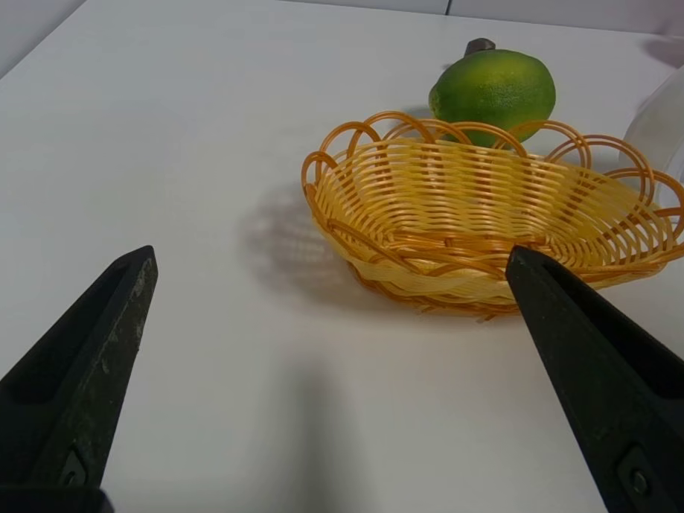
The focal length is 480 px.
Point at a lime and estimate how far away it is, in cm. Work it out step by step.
Location: (492, 90)
Opposite edges: (440, 76), (555, 93)
Span in the image = sqrt((555 - 440)**2 + (93 - 76)**2) = 116 px
Actual span ~ 7.5 cm
Distance from the camera = focal length * actual span / span in the image = 480 * 7.5 / 116 = 31.0 cm
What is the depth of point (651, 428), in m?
0.07
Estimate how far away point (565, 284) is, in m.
0.10
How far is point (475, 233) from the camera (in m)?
0.27
